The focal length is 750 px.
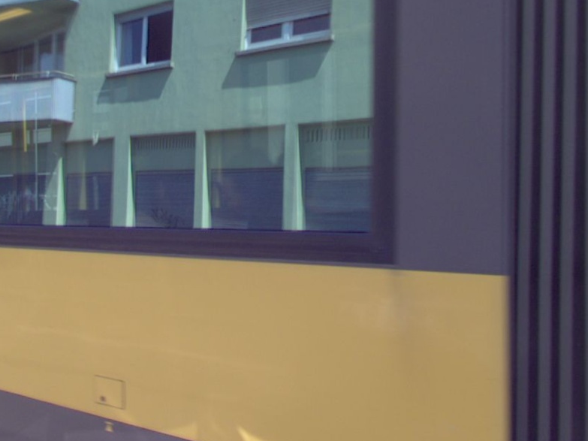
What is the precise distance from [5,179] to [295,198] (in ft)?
4.83

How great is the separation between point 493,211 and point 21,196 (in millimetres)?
1926

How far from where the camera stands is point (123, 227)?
2.77 meters

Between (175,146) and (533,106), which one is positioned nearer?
(175,146)

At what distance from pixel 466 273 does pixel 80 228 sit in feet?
9.28

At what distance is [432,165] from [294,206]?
47 cm

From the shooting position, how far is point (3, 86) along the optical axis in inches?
125

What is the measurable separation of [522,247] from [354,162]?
0.64 m

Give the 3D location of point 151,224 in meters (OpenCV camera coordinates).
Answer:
(-0.56, 0.01, 2.86)

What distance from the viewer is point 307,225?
2.38 meters

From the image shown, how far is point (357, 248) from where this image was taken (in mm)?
2307

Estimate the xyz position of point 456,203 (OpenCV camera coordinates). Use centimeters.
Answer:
(44, -5, 223)

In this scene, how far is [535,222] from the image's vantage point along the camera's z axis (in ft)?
6.69

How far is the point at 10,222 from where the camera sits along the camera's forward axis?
3138 mm

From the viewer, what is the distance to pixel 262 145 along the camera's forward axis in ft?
8.24

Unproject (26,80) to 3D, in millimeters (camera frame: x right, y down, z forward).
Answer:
(-1164, -593, 3105)

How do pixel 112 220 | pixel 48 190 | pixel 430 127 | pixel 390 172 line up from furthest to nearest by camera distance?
pixel 48 190 > pixel 112 220 > pixel 390 172 > pixel 430 127

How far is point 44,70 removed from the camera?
306cm

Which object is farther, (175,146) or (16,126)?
(175,146)

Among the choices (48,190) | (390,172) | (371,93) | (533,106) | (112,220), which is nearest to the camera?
(371,93)

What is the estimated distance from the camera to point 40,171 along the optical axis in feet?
10.0

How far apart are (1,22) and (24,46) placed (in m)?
0.21

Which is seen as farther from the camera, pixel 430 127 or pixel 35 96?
pixel 35 96
